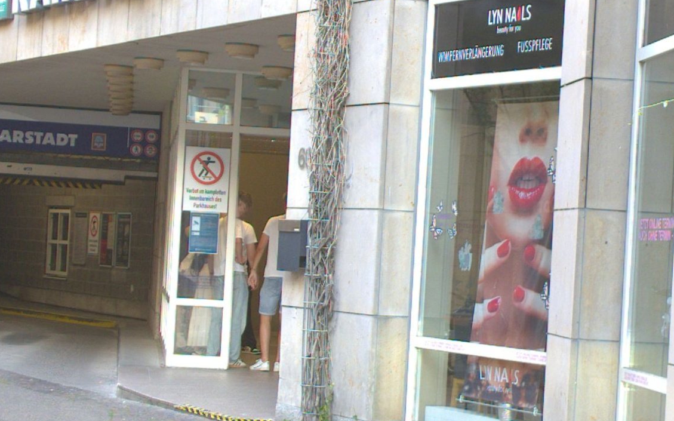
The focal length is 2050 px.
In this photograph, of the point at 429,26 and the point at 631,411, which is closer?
the point at 631,411

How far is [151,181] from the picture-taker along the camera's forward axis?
32266mm

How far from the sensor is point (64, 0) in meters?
20.6

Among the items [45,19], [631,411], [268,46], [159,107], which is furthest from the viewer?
[159,107]

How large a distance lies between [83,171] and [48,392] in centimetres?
1028

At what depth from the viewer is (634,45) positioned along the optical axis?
11.7 metres

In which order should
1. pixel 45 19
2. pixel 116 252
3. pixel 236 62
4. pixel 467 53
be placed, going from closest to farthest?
pixel 467 53 < pixel 236 62 < pixel 45 19 < pixel 116 252

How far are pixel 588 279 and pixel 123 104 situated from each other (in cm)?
1698

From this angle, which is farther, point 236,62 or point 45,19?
point 45,19

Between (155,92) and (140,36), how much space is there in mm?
5864

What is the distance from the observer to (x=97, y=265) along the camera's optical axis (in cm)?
3422

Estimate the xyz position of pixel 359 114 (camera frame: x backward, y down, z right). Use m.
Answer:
(-14.87, -0.69, 0.16)

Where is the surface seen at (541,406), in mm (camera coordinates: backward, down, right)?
(-13194, 1258, 1325)

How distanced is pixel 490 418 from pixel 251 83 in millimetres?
8039

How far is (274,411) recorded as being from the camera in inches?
671

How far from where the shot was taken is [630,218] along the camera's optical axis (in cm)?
1165

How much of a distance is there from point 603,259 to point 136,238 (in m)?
21.6

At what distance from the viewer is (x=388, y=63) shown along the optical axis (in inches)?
575

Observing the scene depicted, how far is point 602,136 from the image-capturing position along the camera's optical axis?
1168cm

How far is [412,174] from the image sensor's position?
47.5 ft

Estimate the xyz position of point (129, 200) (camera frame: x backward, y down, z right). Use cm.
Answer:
(-3316, -15, -335)

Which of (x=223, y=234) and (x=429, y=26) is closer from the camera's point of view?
(x=429, y=26)

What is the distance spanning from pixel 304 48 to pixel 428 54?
3053 mm
